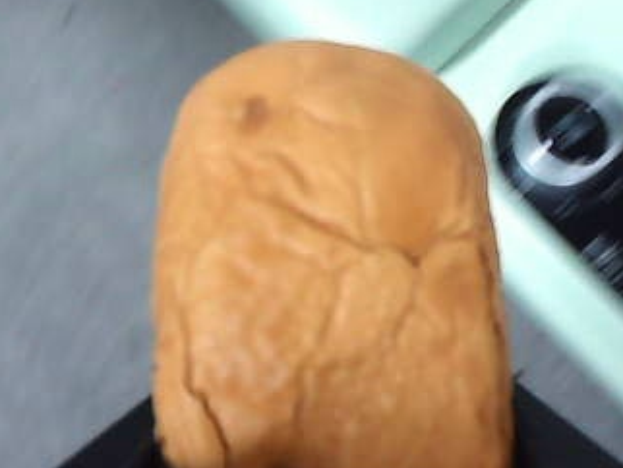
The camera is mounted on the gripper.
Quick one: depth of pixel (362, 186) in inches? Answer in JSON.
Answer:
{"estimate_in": 4.2}
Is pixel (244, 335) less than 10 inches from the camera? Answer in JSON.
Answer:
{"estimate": true}
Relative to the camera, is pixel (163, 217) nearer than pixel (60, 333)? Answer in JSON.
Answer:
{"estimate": true}
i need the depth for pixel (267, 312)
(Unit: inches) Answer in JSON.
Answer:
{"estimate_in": 4.0}
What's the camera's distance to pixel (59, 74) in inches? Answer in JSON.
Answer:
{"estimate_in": 15.7}
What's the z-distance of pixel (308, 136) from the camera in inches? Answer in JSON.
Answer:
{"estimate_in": 4.4}
